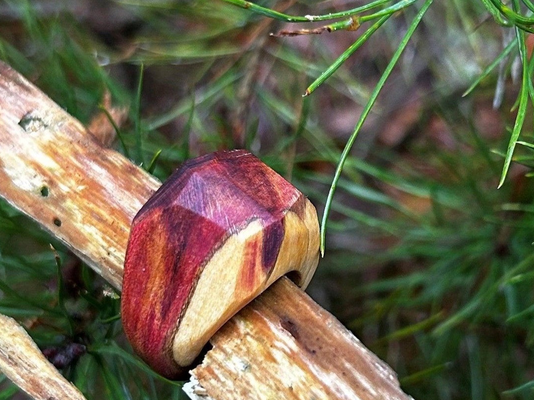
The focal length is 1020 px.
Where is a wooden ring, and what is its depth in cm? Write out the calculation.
Pixel: (209, 252)
Edge pixels: (132, 346), (278, 175)
Size in the image = √((278 − 132)² + (346 − 175)²) = 225 px
True size ≈ 2.5 cm
Distance = focal length × true size ÷ size in the image = 1020 × 2.5 ÷ 225 = 11.3 cm
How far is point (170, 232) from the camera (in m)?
0.11
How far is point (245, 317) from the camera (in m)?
0.12
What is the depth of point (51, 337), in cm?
14.4
